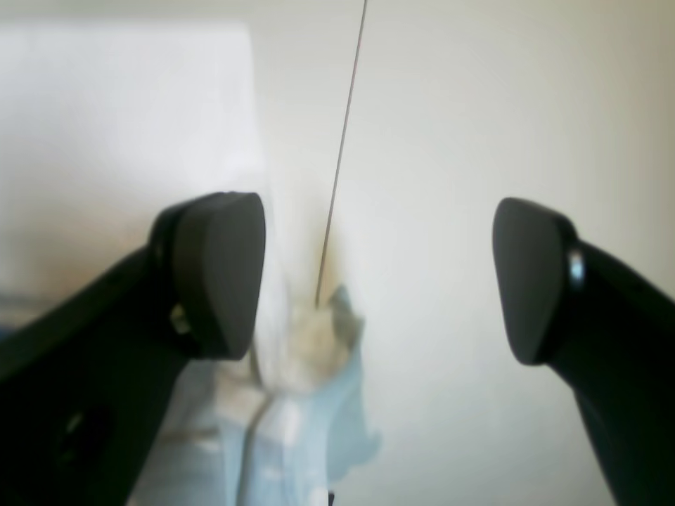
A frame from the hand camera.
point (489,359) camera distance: 0.263 m
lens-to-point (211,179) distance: 0.217 m
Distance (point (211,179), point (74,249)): 0.072 m
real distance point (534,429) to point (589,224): 0.168 m
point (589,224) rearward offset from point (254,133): 0.074 m
